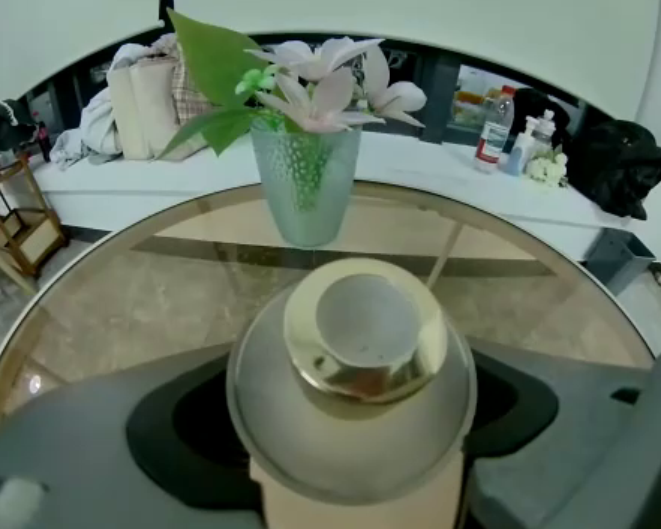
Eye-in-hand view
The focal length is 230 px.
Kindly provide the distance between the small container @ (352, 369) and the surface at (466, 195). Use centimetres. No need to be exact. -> Straight line: 55 cm.
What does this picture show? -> It shows a wide-angle view over a round glass table with a vase of flowers on it, in front of a white ledge with household items.
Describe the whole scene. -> A round glass table holds a frosted vase of artificial-looking flowers with green leaves, and a round object with a shiny metallic ring is in the foreground. Behind the table is a long white ledge with pillows and fabric on the left, and bottles, small flowers and a black bag on the right. A wooden stand or cart is on the floor at the far left.
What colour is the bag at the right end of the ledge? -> The bag is black.
